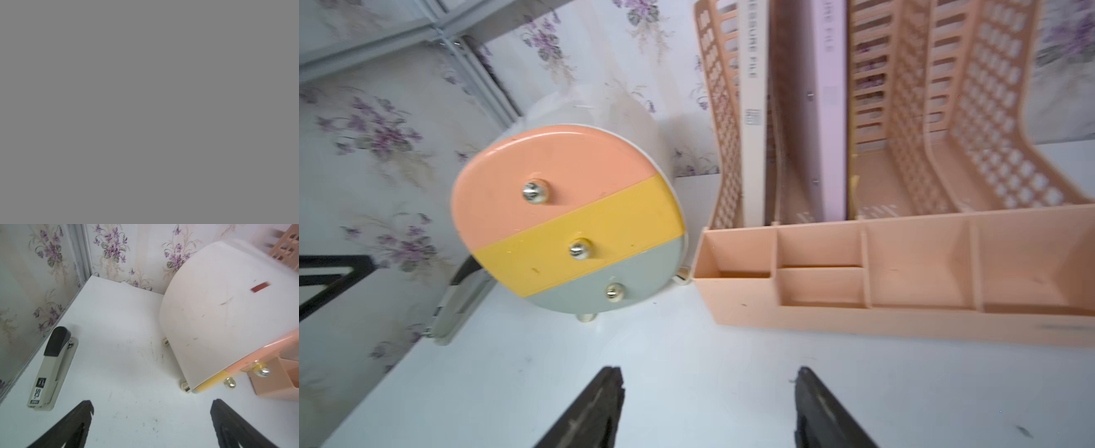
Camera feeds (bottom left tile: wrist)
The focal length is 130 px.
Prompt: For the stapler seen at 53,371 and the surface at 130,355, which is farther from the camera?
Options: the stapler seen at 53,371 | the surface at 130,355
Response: the surface at 130,355

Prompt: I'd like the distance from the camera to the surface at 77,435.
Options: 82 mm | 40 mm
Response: 82 mm

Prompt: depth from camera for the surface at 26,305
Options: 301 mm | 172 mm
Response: 301 mm

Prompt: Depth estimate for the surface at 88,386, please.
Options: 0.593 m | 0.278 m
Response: 0.278 m

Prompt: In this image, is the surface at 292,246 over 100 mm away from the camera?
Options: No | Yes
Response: Yes

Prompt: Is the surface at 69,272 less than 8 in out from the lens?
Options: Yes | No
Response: No

